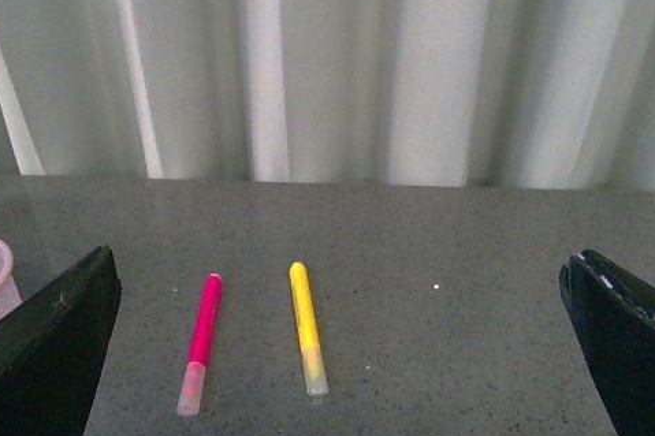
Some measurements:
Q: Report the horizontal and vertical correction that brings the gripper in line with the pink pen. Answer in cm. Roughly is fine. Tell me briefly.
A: 8 cm left and 28 cm down, roughly.
